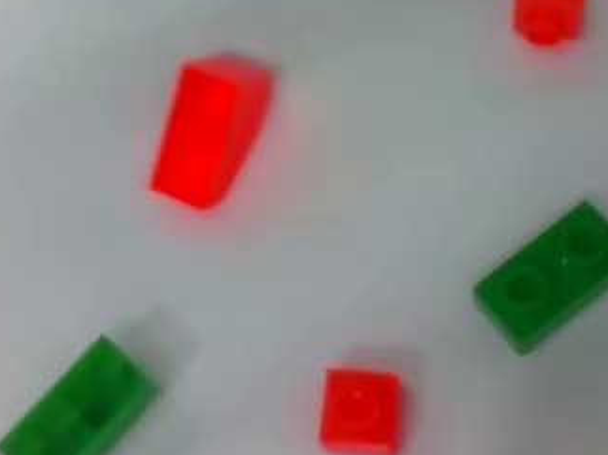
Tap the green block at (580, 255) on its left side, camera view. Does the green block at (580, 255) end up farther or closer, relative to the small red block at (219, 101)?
farther
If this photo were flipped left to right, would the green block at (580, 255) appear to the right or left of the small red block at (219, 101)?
left
